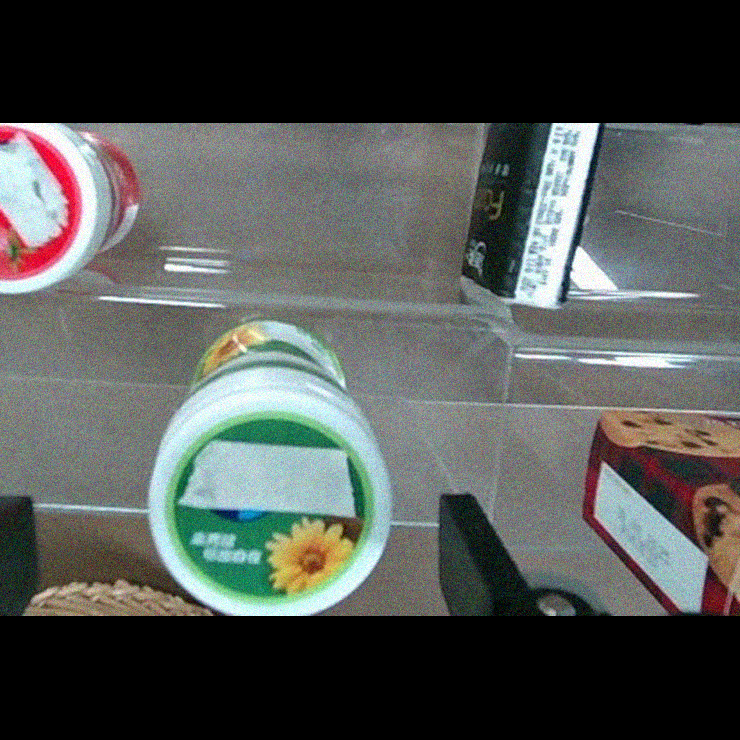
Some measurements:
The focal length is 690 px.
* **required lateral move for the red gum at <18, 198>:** left
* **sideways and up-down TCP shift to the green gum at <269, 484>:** right 7 mm / up 7 mm
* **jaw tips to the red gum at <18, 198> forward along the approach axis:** 55 mm
